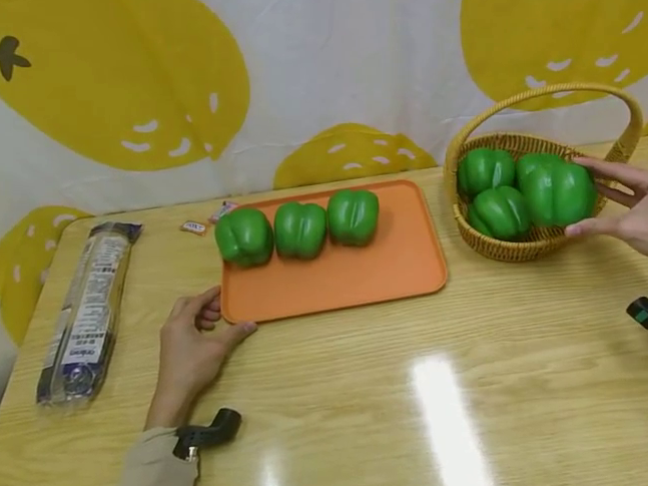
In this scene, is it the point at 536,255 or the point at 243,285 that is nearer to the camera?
the point at 536,255

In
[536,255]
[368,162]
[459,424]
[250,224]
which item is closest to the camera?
[459,424]

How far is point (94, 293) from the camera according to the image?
0.667 meters

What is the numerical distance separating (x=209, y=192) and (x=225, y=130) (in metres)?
0.148

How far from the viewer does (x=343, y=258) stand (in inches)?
26.18

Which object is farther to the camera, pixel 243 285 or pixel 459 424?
pixel 243 285

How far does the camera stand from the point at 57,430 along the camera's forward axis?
0.589 metres

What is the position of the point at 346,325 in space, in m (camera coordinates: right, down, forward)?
(0.030, 0.116, 0.607)

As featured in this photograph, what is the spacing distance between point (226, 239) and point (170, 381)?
0.199m

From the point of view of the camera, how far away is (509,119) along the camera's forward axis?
2.072 ft

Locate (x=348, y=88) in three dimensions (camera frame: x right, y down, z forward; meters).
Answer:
(0.033, -0.233, 0.610)

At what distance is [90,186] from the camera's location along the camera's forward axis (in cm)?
73.5

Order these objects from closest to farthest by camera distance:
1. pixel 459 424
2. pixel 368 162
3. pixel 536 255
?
pixel 459 424 → pixel 536 255 → pixel 368 162

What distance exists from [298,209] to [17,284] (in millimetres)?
401

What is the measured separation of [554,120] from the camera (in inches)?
25.26

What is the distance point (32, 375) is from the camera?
0.621 meters

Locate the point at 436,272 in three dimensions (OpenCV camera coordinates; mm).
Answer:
(152, 45, 624)

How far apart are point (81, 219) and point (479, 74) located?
26.26 inches

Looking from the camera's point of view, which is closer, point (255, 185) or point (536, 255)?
point (536, 255)

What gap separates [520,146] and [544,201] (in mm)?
202

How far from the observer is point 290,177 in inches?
29.43

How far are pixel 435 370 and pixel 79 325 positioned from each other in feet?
1.482

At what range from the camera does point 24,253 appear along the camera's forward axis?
71.0cm
